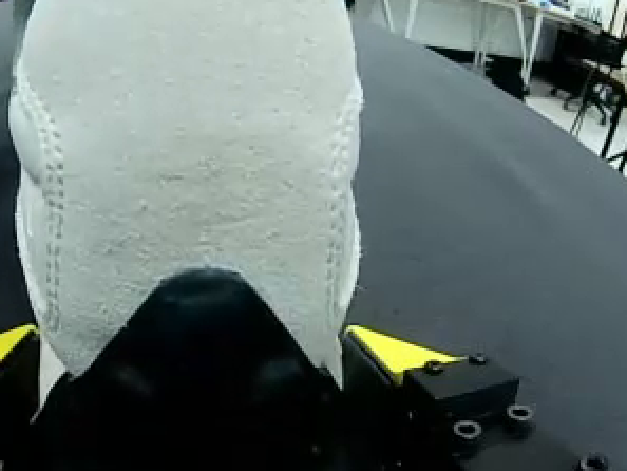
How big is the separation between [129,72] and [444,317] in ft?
0.456

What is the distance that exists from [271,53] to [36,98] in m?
0.039

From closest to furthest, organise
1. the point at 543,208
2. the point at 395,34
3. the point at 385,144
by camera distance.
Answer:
1. the point at 543,208
2. the point at 385,144
3. the point at 395,34

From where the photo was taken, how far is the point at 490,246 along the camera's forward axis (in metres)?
0.202

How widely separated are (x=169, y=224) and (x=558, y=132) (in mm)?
391

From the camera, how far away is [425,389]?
7.8 centimetres

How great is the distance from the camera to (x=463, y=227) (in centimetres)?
21.2

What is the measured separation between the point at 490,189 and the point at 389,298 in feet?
0.402

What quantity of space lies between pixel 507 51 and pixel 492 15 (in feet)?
1.472

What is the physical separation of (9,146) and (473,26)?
424.4cm

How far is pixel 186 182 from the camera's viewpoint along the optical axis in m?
0.066

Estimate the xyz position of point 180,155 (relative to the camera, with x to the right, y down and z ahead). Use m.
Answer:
(-0.020, -0.012, 0.065)

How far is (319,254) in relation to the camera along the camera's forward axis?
0.255 ft

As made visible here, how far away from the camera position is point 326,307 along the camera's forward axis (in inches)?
3.27

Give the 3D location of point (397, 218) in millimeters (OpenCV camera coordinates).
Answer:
(40, -7, 209)

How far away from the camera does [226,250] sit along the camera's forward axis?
72 millimetres

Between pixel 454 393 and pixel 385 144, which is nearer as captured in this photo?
pixel 454 393

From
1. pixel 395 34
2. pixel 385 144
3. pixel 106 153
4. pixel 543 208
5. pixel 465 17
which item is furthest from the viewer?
pixel 465 17

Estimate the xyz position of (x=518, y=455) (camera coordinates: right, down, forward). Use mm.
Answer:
(38, 39, 66)

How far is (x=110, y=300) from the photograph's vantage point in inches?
2.72

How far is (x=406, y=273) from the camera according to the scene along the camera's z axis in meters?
0.178

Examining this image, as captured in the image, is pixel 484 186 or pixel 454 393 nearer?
pixel 454 393

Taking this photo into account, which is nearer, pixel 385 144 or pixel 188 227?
pixel 188 227
